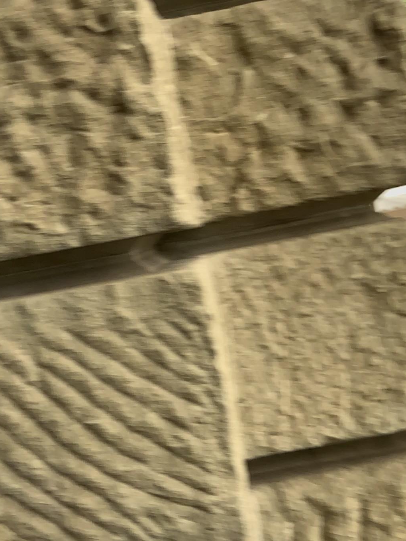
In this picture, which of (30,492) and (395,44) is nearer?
(30,492)

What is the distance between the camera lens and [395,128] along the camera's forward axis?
1.31 metres

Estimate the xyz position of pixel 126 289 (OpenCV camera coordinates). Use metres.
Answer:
(-0.12, 0.03, 1.00)

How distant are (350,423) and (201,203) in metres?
0.58

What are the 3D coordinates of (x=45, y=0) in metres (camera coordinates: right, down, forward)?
(-0.24, -0.42, 0.97)

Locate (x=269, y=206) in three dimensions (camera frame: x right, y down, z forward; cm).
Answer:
(14, -14, 134)

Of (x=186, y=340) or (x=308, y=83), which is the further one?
(x=308, y=83)

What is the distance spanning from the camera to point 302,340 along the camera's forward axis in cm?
137

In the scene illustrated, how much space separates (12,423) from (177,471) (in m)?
0.27

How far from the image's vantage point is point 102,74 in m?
0.98

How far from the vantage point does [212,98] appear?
1.34m

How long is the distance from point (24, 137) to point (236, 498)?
66 centimetres

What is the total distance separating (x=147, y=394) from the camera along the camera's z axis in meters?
1.02

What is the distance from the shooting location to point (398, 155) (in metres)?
1.31

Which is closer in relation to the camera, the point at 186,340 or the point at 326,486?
the point at 186,340

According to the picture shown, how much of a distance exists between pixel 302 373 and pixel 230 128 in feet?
1.79

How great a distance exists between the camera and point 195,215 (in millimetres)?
1144

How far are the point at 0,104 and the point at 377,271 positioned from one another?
819 millimetres

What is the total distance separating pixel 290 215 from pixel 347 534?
0.70 meters

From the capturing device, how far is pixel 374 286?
1360 mm

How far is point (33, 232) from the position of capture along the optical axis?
1.01 meters
